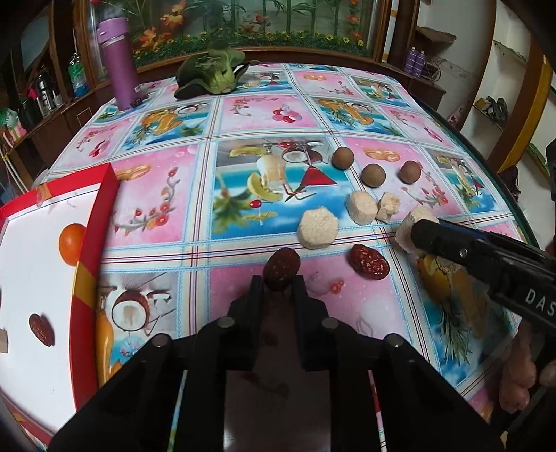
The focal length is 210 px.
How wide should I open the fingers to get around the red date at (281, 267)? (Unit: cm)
1.8 cm
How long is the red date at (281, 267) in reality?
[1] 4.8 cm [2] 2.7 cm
2
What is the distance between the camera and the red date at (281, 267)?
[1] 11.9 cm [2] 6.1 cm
1
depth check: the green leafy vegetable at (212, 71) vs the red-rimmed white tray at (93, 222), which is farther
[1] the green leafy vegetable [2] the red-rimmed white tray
1
